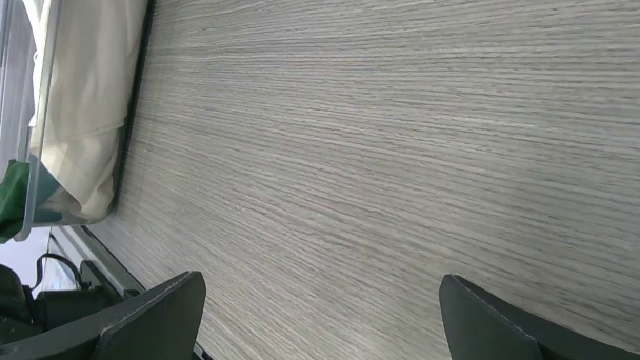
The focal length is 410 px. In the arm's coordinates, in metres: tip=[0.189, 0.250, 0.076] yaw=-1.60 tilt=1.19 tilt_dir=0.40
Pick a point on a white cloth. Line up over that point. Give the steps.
White cloth: pixel (101, 16)
Spot straight below the gripper: (414, 287)
Gap right in the picture ≈ -0.290 m
Gap up in the picture ≈ 0.251 m
Picture right, in the arm's axes = (cos(yaw), sin(yaw)) = (cos(-1.60), sin(-1.60)) = (-0.029, -1.000)
Picture up, in the arm's axes = (-sin(yaw), cos(yaw)) = (1.000, -0.029)
Move = gap right × picture right + gap up × picture up = -0.290 × (-0.029, -1.000) + 0.251 × (1.000, -0.029) = (0.259, 0.283) m
Goal = tip + move = (0.189, 0.250) + (0.259, 0.283) = (0.448, 0.533) m
Distance to move = √(0.259² + 0.283²) = 0.384 m
Lined up before moving (within 0.02 m)? 0.384 ≥ 0.02, so no
